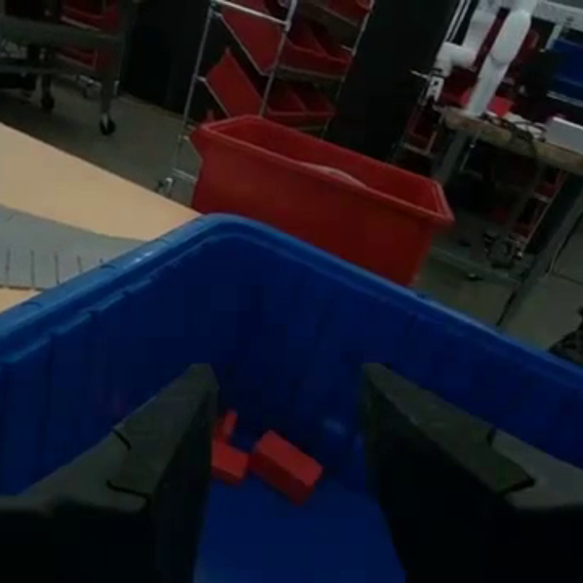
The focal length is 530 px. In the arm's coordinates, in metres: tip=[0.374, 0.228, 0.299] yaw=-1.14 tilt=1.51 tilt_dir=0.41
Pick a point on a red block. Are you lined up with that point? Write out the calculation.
Red block: at (289, 470)
Where the gripper would land, going straight down: below the picture
Error right in the picture: about 0.102 m
Error up in the picture: about 0.261 m
Picture right, in the arm's axes = (cos(yaw), sin(yaw)) = (cos(-1.14), sin(-1.14)) = (0.418, -0.909)
Picture up, in the arm's axes = (-sin(yaw), cos(yaw)) = (0.909, 0.418)
Move = error right * picture right + error up * picture up = 0.102 * (0.418, -0.909) + 0.261 * (0.909, 0.418) = (0.280, 0.016) m
Goal = tip + move = (0.374, 0.228) + (0.280, 0.016) = (0.654, 0.244) m
Length of the move = sqrt(0.280^2 + 0.016^2) = 0.280 m
Lined up (within 0.02 m)? 0.280 >= 0.02, so no
